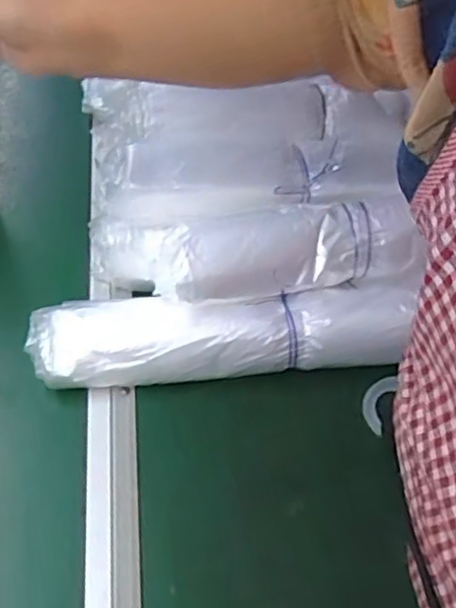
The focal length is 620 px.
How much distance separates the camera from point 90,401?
532 mm

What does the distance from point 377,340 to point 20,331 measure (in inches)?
12.33

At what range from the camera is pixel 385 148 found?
61.7cm

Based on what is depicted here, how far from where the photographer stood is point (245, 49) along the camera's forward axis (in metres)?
0.414

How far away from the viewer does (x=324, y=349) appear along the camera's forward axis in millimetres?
548

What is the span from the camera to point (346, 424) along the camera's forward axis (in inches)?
22.03

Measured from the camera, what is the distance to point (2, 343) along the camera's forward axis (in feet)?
1.792

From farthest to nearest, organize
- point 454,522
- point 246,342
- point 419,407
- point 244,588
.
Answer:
point 246,342 > point 244,588 > point 419,407 > point 454,522

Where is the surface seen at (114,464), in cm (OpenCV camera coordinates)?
(-9.4, 12.7, 51.5)

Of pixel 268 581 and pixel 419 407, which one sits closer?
pixel 419 407

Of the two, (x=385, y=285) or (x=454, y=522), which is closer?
(x=454, y=522)

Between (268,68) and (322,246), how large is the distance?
17.5cm

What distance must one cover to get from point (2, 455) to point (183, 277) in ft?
0.671

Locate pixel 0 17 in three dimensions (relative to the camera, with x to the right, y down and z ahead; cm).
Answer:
(-14.3, -18.0, 36.1)

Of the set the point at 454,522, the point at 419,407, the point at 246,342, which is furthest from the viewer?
the point at 246,342

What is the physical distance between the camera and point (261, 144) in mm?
600

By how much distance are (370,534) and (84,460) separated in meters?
0.226

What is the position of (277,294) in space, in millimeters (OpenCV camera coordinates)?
(41, -10, 548)

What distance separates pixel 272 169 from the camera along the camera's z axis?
58.0cm

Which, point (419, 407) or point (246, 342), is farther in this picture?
point (246, 342)

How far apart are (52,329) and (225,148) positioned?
0.236 m

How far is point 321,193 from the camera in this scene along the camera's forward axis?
1.931ft

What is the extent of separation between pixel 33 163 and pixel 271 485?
41.9 centimetres
